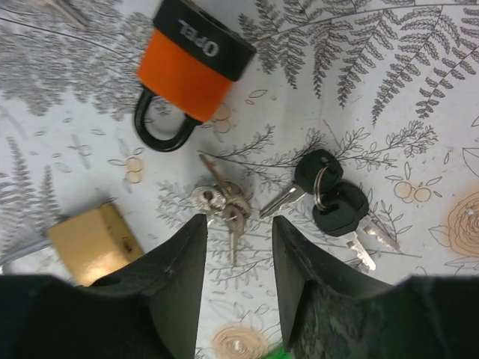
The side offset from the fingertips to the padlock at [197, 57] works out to 0.018 m left.
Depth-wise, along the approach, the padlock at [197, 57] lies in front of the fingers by 0.051 m.
